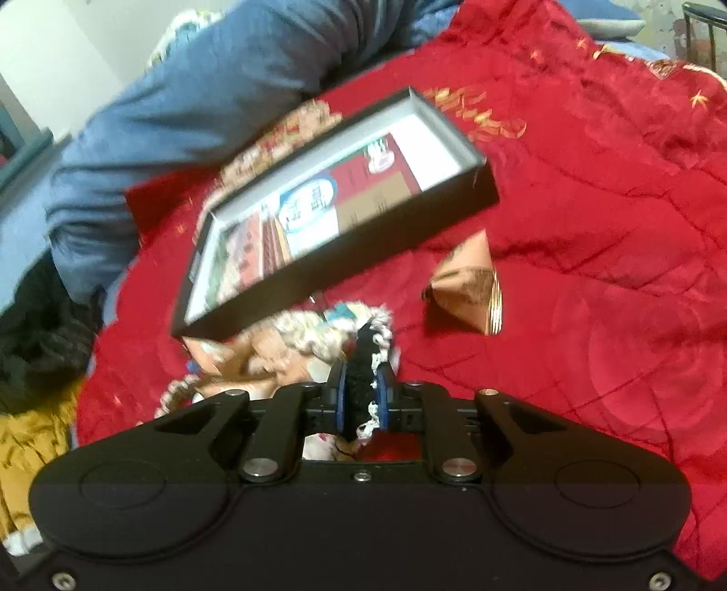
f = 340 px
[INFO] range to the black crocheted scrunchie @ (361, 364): 0.138 m.
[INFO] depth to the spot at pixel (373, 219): 0.232 m.
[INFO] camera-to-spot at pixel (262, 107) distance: 0.584 m.
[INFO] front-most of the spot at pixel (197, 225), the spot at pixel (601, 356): The spot at pixel (601, 356).
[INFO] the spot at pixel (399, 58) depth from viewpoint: 0.560 m.
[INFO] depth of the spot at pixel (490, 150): 0.276 m.
